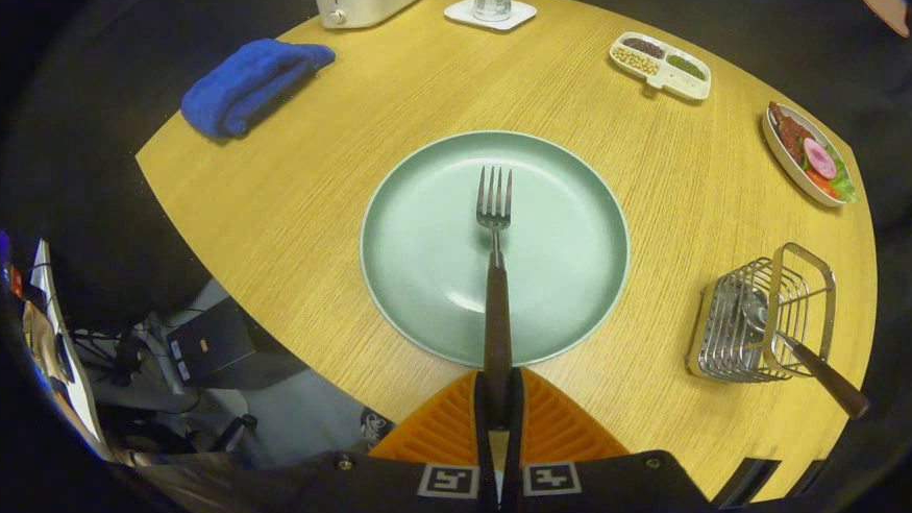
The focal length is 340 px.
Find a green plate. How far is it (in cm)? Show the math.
Pixel: (422, 270)
Edges: (360, 256), (627, 240)
Size in pixels = √((627 − 360)² + (256 − 240)²) = 267 px
Real size ≈ 20.7 cm
Depth = focal length × real size / size in pixels = 340 × 20.7 / 267 = 26.4 cm
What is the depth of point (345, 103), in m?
0.354
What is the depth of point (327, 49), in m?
0.383
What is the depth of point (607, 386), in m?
0.228
